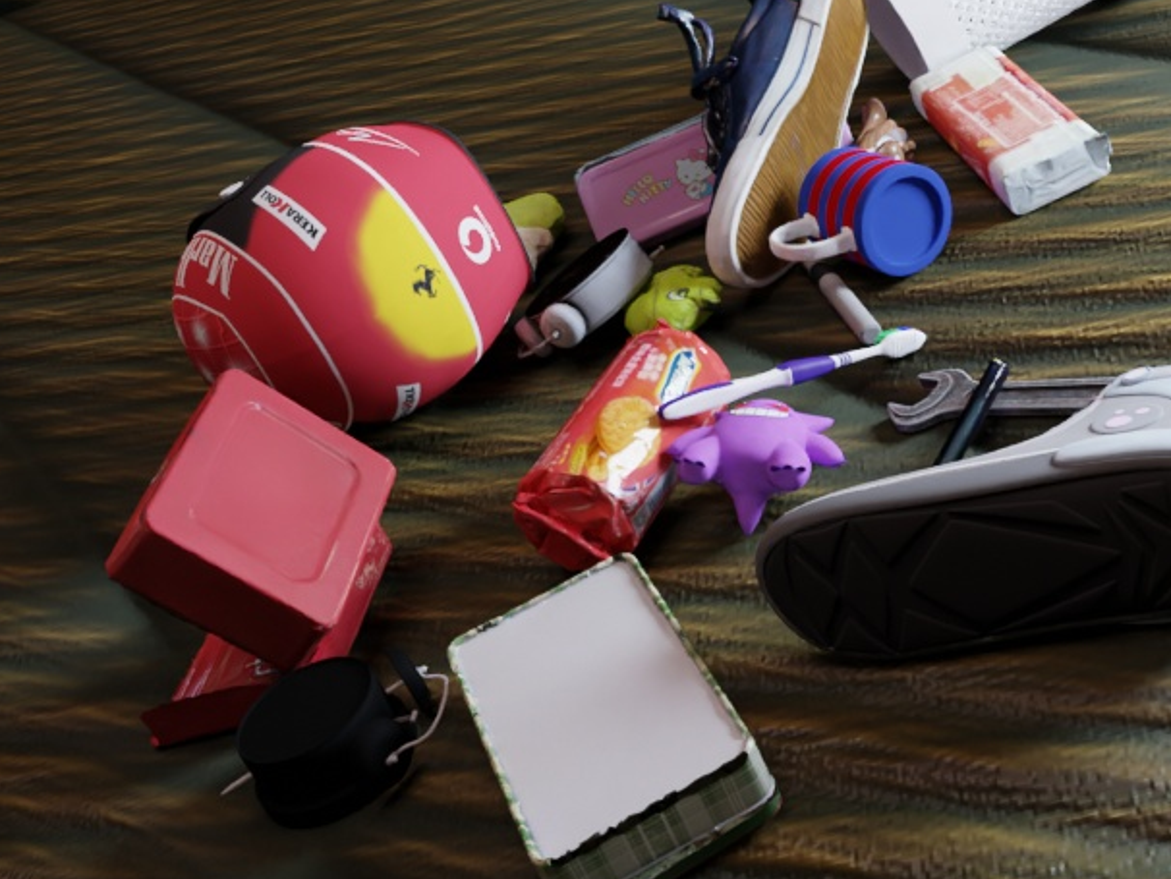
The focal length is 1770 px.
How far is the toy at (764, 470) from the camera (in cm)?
101.1
